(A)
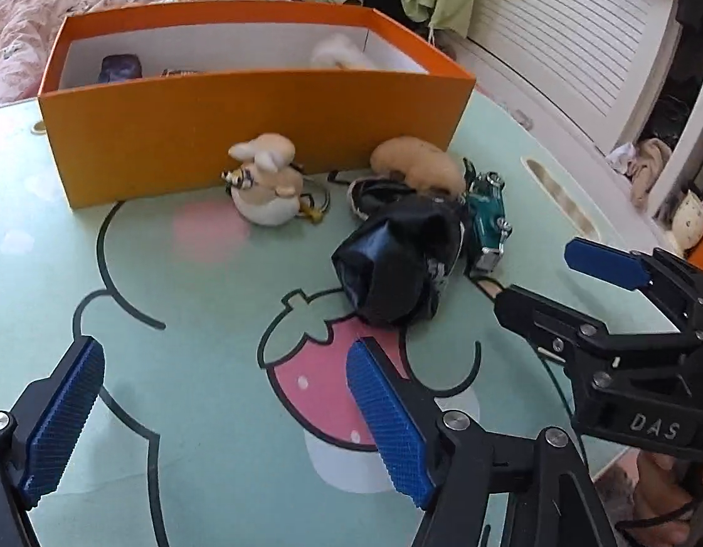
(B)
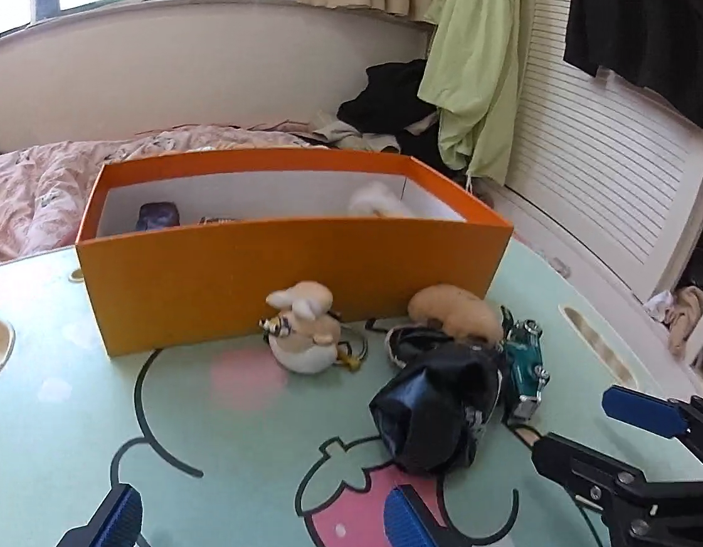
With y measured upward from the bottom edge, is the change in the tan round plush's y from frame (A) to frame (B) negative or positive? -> Negative.
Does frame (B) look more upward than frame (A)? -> Yes.
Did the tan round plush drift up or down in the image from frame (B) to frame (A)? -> Up.
